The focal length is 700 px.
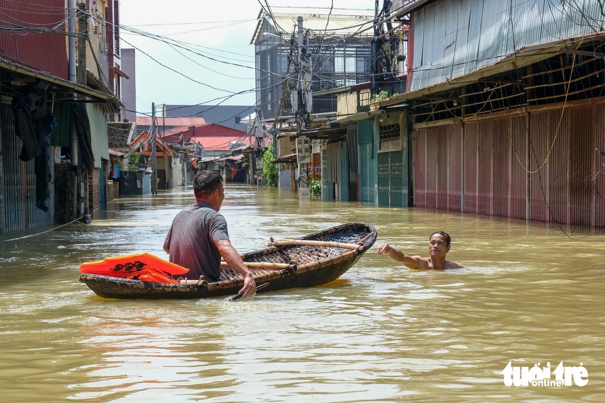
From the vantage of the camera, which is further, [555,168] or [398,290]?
[555,168]

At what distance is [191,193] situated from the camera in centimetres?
4872

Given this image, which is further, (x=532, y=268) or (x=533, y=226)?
(x=533, y=226)

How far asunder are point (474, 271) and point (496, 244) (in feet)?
11.6

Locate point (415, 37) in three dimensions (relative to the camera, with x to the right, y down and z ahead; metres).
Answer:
(4.19, -6.09, 26.05)

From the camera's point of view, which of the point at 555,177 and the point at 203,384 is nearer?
the point at 203,384

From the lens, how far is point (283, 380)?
4715mm

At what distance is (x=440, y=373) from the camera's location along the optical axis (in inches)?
189

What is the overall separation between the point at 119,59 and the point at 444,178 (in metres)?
28.7

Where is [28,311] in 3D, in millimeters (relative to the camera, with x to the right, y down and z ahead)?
(-2878, 1157, 7398)

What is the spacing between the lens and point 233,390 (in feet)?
14.8

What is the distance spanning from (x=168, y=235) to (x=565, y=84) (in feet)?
36.3

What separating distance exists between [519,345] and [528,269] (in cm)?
486

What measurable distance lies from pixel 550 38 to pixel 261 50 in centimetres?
4540

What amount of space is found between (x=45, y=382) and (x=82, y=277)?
8.92 ft

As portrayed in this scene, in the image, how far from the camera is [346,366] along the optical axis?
5000 mm

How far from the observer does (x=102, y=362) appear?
5223mm

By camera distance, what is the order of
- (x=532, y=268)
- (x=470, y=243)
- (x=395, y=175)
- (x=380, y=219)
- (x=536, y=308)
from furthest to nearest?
(x=395, y=175) > (x=380, y=219) > (x=470, y=243) > (x=532, y=268) > (x=536, y=308)

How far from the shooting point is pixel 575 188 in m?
15.8

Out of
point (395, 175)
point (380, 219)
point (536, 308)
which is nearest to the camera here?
point (536, 308)

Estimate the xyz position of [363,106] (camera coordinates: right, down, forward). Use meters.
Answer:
(2.76, -4.33, 31.98)

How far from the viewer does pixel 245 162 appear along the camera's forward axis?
7962 cm

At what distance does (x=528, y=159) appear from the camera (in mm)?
17734
